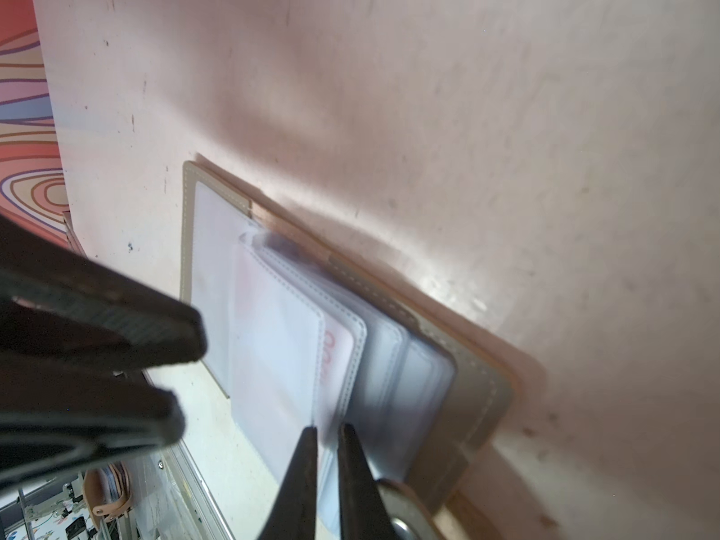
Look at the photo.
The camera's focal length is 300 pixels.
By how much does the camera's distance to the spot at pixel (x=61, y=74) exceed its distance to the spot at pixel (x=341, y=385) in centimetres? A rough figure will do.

20

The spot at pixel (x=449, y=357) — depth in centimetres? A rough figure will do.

8

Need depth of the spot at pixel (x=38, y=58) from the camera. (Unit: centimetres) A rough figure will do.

37

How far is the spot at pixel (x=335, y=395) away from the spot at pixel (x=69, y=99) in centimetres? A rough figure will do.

41

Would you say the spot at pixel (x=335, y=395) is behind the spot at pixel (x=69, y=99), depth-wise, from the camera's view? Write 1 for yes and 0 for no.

0

